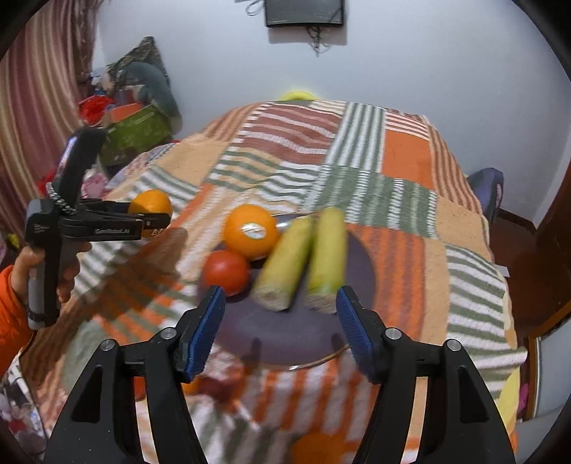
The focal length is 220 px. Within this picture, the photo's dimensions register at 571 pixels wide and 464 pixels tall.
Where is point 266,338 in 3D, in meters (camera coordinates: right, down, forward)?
(-0.012, 0.096, 0.192)

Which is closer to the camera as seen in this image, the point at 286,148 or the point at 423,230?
the point at 423,230

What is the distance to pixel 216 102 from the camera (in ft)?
3.96

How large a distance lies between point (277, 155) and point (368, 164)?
175mm

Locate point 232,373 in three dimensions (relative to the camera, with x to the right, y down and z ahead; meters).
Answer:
(-0.041, 0.122, 0.166)

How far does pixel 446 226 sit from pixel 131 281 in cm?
49.0

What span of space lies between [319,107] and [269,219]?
39.6cm

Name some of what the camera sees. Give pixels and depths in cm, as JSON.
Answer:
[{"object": "plate", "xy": [360, 270], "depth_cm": 21.7}]

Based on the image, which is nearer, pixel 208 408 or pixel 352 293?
pixel 352 293

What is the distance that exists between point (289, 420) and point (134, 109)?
164.5cm

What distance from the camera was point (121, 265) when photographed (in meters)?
0.25

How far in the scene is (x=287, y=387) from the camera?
0.506 feet

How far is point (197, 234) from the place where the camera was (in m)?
0.30

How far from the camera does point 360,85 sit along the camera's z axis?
915 millimetres

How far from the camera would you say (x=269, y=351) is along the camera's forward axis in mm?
178

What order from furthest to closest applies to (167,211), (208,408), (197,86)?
1. (197,86)
2. (167,211)
3. (208,408)

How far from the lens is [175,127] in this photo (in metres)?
1.41

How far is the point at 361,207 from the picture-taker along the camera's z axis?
32.4 cm
